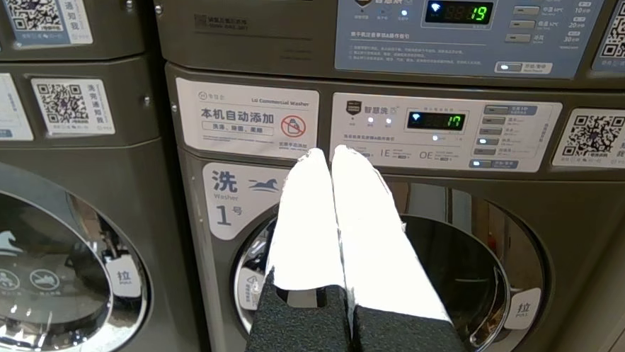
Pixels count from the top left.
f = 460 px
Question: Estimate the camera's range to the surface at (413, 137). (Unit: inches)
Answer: 23.6 inches.

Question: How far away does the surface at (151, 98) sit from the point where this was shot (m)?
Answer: 0.654 meters.

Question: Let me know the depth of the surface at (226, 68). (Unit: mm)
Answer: Its depth is about 568 millimeters.

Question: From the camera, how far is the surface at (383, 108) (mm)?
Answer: About 577 millimeters.

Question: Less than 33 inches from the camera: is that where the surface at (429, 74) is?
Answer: Yes.

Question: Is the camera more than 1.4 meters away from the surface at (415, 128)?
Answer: No.

